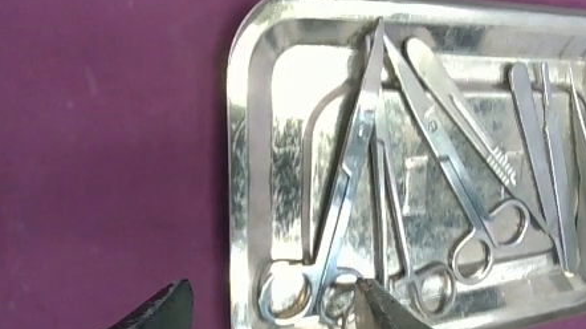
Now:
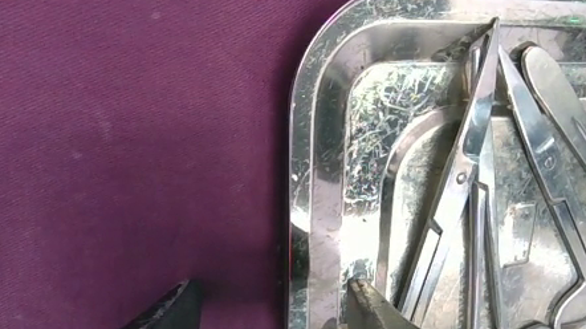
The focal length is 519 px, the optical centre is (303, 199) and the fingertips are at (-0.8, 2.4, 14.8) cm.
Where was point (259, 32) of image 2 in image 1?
[203, 17]
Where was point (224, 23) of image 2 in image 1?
[177, 10]
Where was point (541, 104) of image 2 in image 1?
[423, 82]
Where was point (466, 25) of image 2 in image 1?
[359, 20]
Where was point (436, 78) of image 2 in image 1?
[340, 60]
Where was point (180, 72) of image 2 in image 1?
[144, 43]
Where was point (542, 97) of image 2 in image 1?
[424, 77]
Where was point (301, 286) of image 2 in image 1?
[241, 213]
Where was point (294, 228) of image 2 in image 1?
[234, 166]
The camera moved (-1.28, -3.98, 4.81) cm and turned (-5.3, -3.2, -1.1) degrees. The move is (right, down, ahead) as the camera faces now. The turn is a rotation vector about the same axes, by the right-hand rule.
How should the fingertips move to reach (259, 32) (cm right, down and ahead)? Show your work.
Same point in image 1: (203, 17)
Lens distortion: small
With the camera's turn undone = (203, 17) rotated by (5.3, 3.2, 1.1) degrees = (234, -39)
Disparity in y = -39 - 32 = -71 px
Pixels from centre = -39 - 199 = -238 px
Depth = (focal length * move down - pixels from centre * move ahead) / disparity = (519 * (-3.98) - (-238) * 4.81) / (-71) = (-2065.62 - (-1144.78)) / (-71) = -920.84 / (-71) = 13.0 cm
Right of the camera = (x - centre x) * depth / focal length = (259 - 303) * 13.0 / 519 = -1.1 cm
Down from the camera = (y - centre y) * depth / focal length = (32 - 199) * 13.0 / 519 = -4.2 cm
Offset = (right, down, depth) - fingertips = (-1.1, -4.2, 13.0) - (-0.8, 2.4, 14.8) = (-0.3, -6.6, -1.8) cm
Would closing now pinch that exact spot? no
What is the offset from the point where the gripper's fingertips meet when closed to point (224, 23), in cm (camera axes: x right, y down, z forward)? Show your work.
Same point in image 1: (177, 10)
Lens distortion: small
With the camera's turn undone = (177, 10) rotated by (5.3, 3.2, 1.1) degrees = (207, -46)
Disparity in y = -46 - 23 = -69 px
Pixels from centre = -46 - 199 = -245 px
Depth = (focal length * move down - pixels from centre * move ahead) / disparity = (519 * (-3.98) - (-245) * 4.81) / (-69) = (-2065.62 - (-1178.45)) / (-69) = -887.17 / (-69) = 12.9 cm
Right of the camera = (x - centre x) * depth / focal length = (224 - 303) * 12.9 / 519 = -2.0 cm
Down from the camera = (y - centre y) * depth / focal length = (23 - 199) * 12.9 / 519 = -4.4 cm
Offset = (right, down, depth) - fingertips = (-2.0, -4.4, 12.9) - (-0.8, 2.4, 14.8) = (-1.2, -6.8, -1.9) cm
Would closing now pinch that exact spot? no
